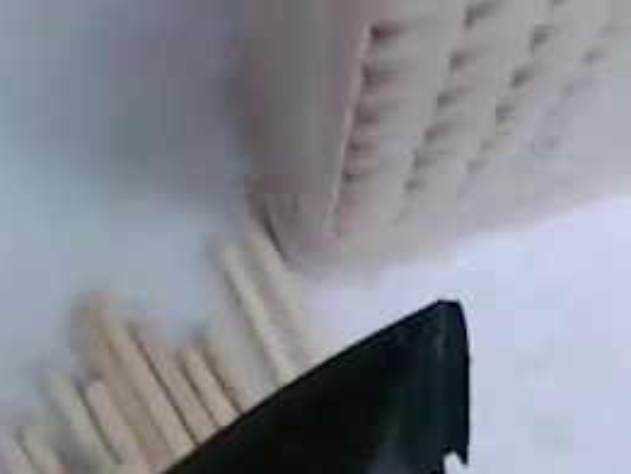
depth of the surface at [175, 281]
Answer: 29cm.
Of the surface at [325, 230] and the surface at [187, 117], which one is farther from the camera?
Answer: The surface at [187, 117].
Say the depth of the surface at [550, 170].
Answer: 28cm.
